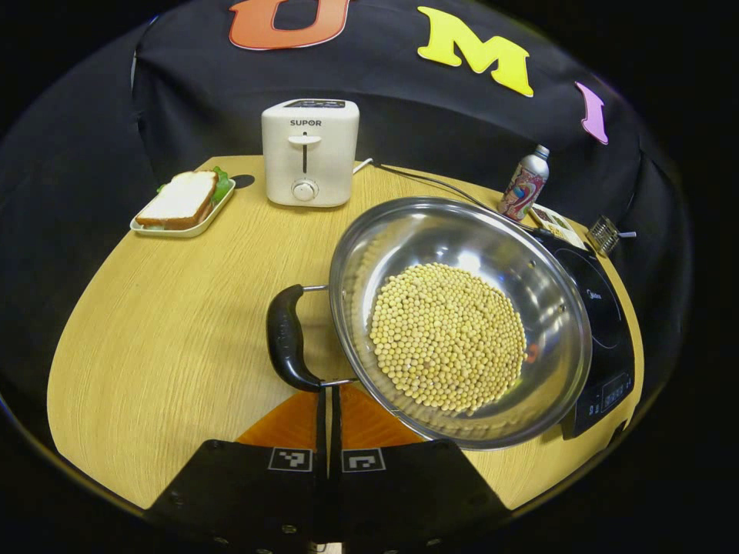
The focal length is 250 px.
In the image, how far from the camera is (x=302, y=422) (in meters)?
0.09

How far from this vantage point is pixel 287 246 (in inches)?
10.55

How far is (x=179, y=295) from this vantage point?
195mm

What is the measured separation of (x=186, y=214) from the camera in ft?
0.74

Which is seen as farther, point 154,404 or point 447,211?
point 447,211

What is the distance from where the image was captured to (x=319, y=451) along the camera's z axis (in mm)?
69

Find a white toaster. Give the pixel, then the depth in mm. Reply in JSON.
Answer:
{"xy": [309, 152], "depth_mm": 252}

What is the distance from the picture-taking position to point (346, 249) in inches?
7.37

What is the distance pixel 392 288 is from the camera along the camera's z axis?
9.66 inches

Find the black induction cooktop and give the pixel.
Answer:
[604, 308]

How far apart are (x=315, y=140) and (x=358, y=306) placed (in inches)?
8.38

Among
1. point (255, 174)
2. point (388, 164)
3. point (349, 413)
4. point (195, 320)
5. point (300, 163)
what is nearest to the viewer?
point (349, 413)

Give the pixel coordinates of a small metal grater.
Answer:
(605, 233)

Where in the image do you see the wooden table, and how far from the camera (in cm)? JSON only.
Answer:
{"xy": [169, 338], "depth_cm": 16.3}

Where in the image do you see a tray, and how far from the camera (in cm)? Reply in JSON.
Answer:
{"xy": [193, 231], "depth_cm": 23.7}

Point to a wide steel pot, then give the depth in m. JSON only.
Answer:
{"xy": [462, 255], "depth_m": 0.282}

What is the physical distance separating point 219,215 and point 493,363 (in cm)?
38.7

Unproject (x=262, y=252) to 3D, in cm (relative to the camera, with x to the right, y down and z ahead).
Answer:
(-11.9, -3.1, 25.4)

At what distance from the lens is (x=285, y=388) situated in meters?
0.17

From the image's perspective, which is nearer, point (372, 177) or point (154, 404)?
point (154, 404)

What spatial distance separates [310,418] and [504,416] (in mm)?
174

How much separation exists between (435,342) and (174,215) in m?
0.33

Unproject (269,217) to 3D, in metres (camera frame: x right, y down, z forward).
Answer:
(-0.131, -0.091, 0.298)
